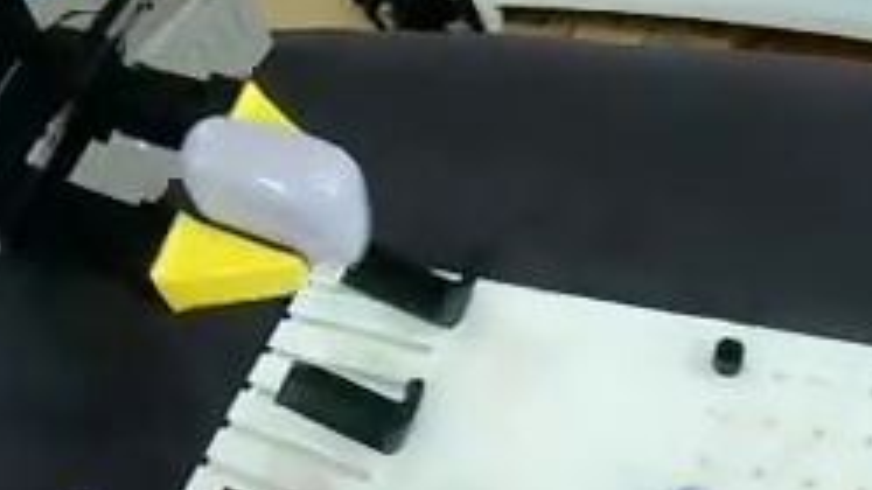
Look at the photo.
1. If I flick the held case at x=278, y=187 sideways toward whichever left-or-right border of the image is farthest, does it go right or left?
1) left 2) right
2
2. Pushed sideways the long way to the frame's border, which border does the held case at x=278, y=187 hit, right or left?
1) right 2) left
1
